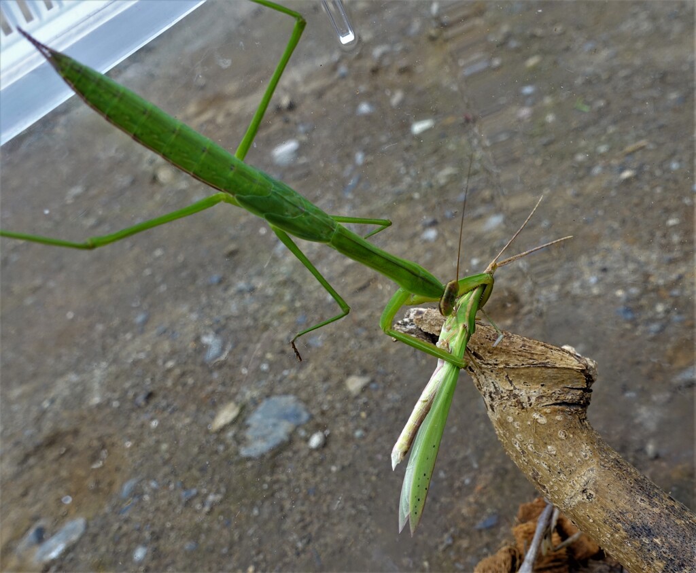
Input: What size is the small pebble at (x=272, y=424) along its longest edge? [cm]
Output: It's about 2.3 cm long.
